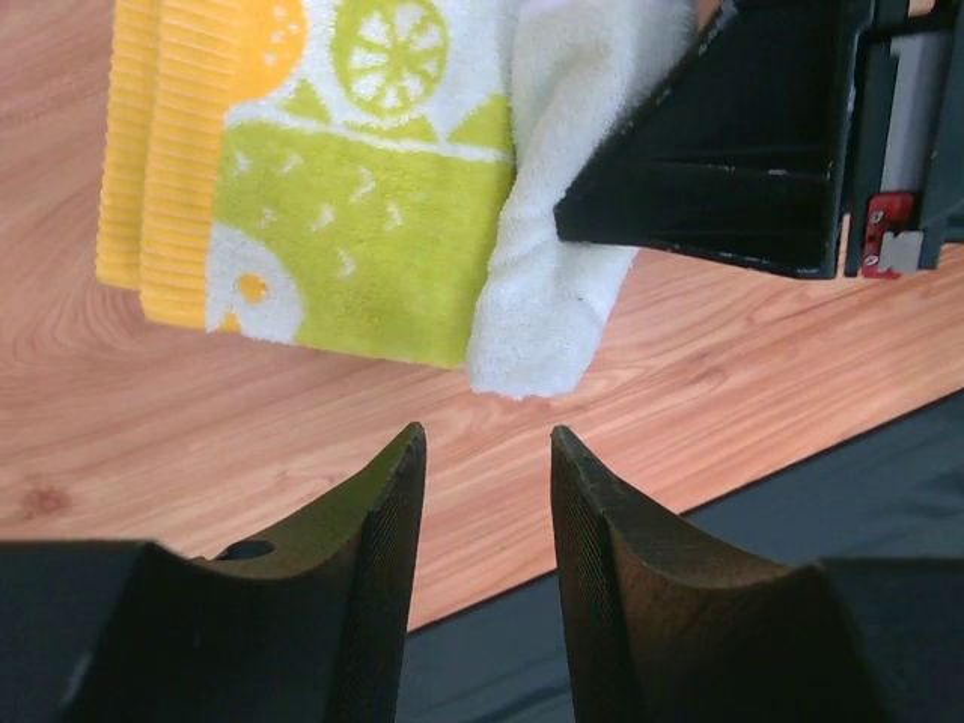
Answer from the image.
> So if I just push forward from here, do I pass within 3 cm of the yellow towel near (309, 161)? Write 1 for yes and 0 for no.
0
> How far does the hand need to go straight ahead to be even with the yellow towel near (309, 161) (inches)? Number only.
3.2
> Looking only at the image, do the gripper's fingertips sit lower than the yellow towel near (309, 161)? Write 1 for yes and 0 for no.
1
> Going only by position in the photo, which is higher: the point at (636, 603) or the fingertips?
the fingertips
